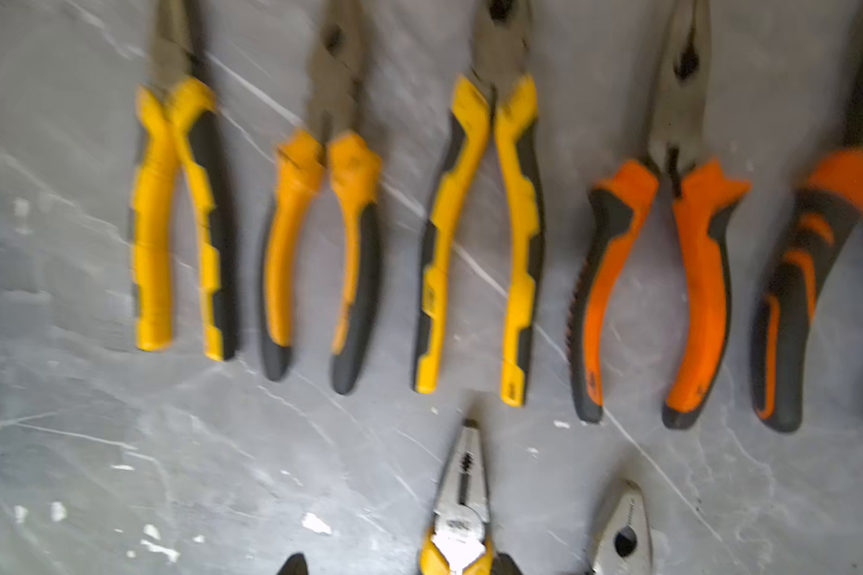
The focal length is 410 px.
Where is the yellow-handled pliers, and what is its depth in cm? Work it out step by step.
Location: (176, 99)
Edges: (136, 169), (224, 165)
Size in the image = √((224 - 136)² + (169 - 165)²) = 88 px
Real size ≈ 4.4 cm
Depth = focal length × real size / size in the image = 410 × 4.4 / 88 = 20.5 cm
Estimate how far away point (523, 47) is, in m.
0.160
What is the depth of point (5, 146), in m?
0.234
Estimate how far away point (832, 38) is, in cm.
15.4
